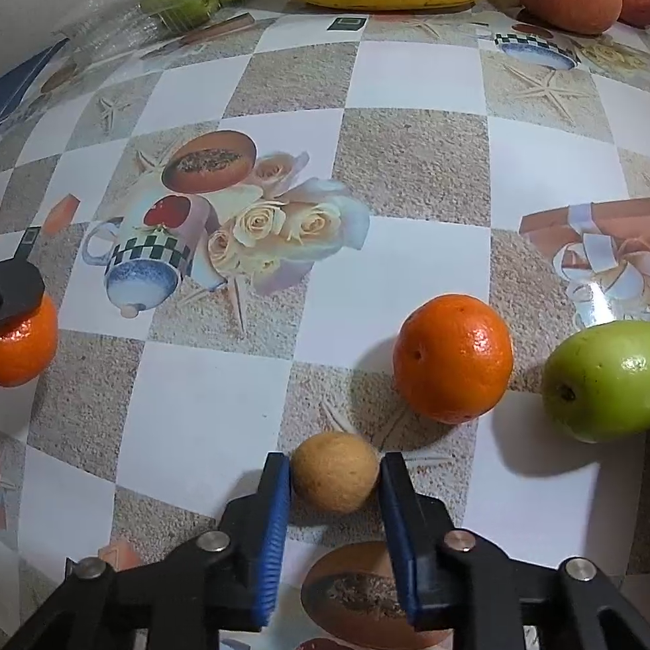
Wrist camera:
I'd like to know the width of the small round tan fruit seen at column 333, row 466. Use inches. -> Side to side, the width of the small round tan fruit seen at column 333, row 466 is about 1.0 inches.
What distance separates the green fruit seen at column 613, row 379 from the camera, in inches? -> The green fruit seen at column 613, row 379 is at a depth of 3.5 inches.
